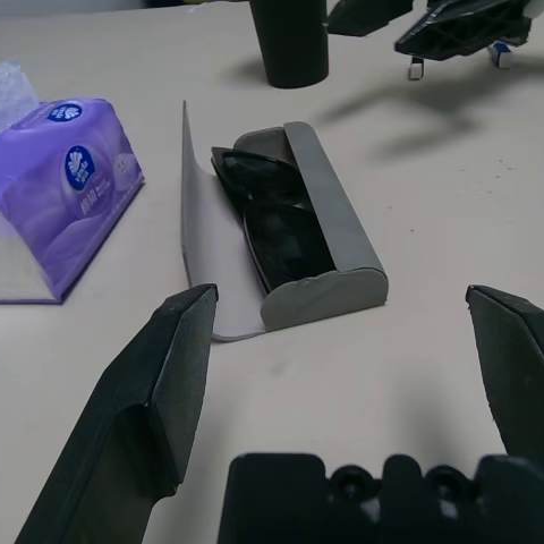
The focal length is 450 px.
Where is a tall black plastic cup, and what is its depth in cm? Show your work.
Location: (289, 25)
Edge pixels: (260, 44), (327, 41)
Size in the image = √((327 - 260)² + (44 - 41)²) = 67 px
Actual size ≈ 6.1 cm
Distance = focal length × actual size / size in the image = 450 × 6.1 / 67 = 41.0 cm
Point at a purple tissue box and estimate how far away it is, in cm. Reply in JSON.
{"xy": [36, 198], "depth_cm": 21.6}
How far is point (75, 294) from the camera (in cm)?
23.7
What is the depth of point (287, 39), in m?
0.387
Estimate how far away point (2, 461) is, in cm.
16.7
